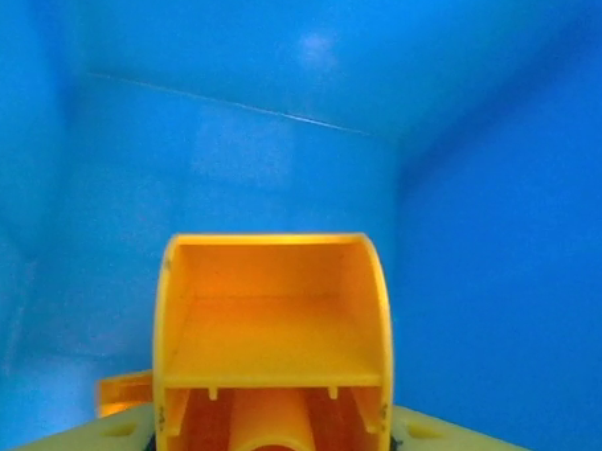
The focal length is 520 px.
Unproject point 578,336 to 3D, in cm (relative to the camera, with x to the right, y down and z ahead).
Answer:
(5.7, 2.3, 10.9)

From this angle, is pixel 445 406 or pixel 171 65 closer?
pixel 445 406

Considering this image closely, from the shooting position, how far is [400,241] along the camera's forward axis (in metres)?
0.20

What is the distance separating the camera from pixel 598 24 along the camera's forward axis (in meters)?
0.12

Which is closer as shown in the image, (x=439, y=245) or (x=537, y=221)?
(x=537, y=221)

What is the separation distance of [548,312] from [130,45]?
15.2 cm

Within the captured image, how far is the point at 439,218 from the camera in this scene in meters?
0.17

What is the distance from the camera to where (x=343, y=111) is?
0.20 meters

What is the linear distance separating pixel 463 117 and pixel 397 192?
0.04 metres

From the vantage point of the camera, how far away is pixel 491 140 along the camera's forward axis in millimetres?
154

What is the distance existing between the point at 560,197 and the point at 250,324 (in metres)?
0.08

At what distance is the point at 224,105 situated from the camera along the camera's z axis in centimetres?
19.9

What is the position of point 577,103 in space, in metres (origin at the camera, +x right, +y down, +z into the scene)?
(0.064, -0.028, 0.124)

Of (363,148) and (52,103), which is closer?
(52,103)

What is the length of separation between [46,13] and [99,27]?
2.7cm

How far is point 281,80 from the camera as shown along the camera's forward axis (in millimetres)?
187

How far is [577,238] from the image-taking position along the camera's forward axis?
11.6cm

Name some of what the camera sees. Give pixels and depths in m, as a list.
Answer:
- orange brick (269, 361): 0.073 m
